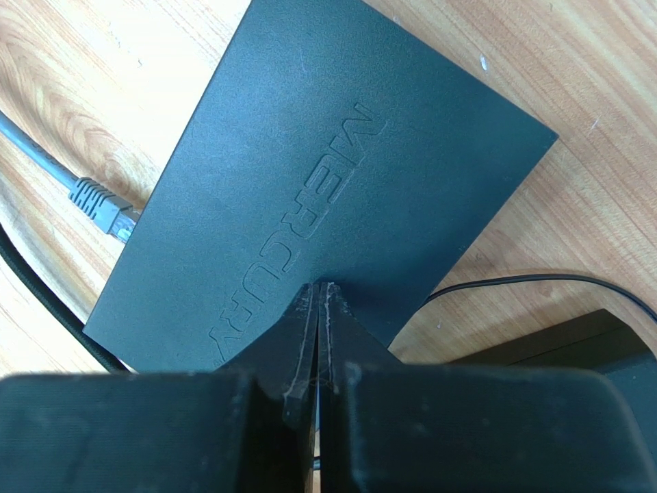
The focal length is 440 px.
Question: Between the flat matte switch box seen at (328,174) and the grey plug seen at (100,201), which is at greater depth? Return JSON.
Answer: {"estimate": "grey plug"}

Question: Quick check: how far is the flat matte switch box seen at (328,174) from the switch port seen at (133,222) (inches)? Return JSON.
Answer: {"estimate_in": 3.3}

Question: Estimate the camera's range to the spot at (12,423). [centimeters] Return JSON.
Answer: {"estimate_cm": 3.2}

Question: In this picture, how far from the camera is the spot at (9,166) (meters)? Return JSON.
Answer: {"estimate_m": 0.194}

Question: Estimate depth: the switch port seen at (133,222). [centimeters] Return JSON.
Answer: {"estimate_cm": 17.1}

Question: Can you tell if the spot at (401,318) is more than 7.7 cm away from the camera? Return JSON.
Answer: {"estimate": true}

